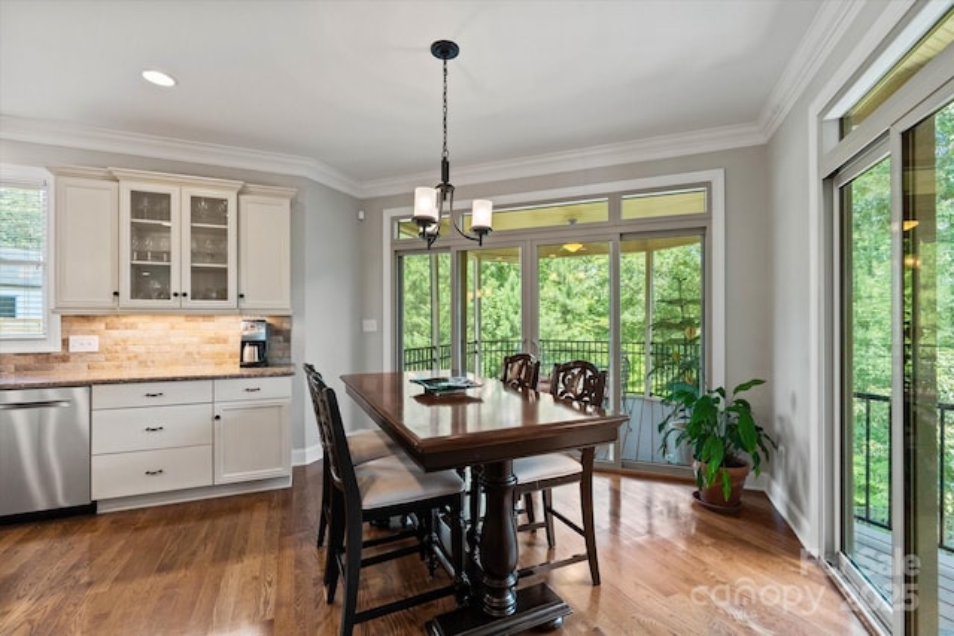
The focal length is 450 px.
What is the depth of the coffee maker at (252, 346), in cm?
370.5
